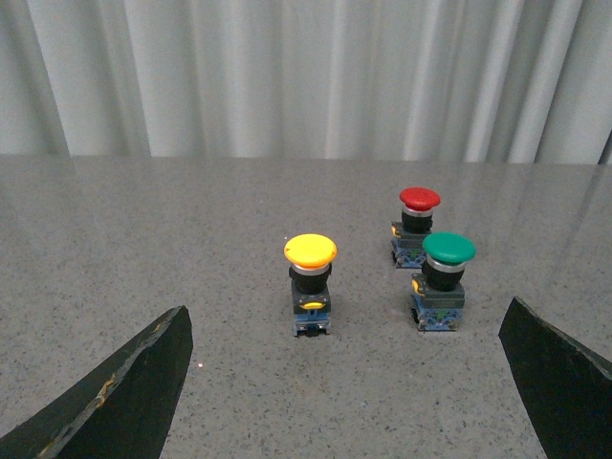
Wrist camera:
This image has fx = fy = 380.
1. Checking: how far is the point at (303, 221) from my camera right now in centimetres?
46.5 cm
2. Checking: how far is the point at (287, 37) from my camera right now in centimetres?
60.3 cm
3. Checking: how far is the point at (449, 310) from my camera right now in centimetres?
29.4 cm
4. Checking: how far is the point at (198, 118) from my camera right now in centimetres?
66.6 cm
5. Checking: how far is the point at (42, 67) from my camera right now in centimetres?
61.5 cm
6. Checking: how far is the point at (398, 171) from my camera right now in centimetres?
62.0 cm
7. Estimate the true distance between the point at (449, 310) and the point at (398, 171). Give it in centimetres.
36.6 cm
